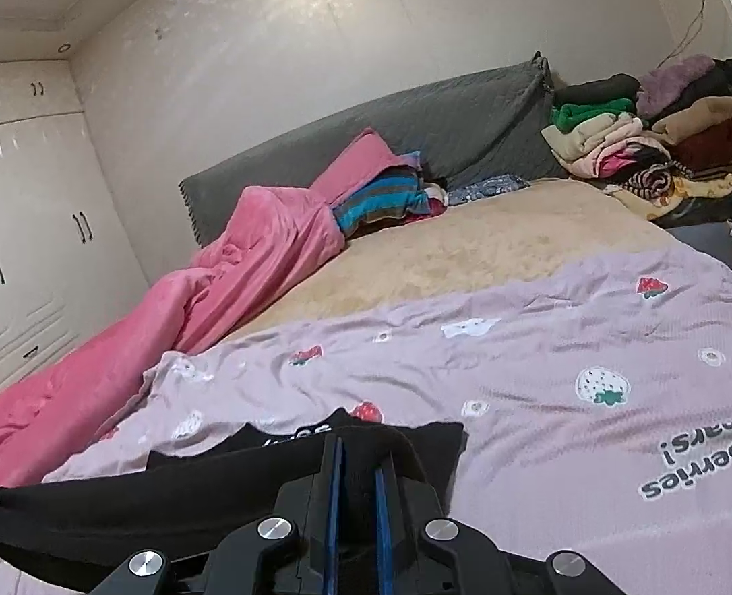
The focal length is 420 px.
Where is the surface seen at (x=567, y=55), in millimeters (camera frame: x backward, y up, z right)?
(-1753, 1331, 1073)

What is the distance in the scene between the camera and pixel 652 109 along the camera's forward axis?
123.8 cm

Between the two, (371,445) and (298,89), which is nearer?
(371,445)

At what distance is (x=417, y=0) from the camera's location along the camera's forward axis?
6.103 ft

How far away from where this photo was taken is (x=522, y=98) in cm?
176.7

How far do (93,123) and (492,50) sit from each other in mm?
2790

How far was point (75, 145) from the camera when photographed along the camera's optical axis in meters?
2.339

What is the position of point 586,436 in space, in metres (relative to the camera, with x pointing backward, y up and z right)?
(-0.330, -0.124, 0.207)

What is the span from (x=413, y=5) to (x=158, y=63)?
1.686m

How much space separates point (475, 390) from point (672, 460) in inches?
9.71

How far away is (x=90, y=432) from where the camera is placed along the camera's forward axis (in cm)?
66.7

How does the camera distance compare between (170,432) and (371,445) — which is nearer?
(371,445)

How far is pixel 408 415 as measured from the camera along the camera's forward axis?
465mm

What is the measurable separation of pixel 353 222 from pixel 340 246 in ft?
0.650

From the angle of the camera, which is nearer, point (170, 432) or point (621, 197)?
point (170, 432)

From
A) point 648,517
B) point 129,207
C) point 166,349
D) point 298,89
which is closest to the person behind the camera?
point 648,517

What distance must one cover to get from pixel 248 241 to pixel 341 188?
55.1 cm

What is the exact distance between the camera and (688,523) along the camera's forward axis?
0.197 m

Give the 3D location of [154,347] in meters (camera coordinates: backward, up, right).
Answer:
(-0.894, -0.109, -0.507)

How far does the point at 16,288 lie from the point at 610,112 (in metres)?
3.089

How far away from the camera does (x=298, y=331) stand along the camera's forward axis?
2.712 feet

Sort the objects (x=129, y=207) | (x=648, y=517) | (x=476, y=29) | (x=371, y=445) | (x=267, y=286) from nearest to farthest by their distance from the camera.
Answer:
(x=371, y=445) < (x=648, y=517) < (x=267, y=286) < (x=476, y=29) < (x=129, y=207)

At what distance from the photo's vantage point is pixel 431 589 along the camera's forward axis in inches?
2.31
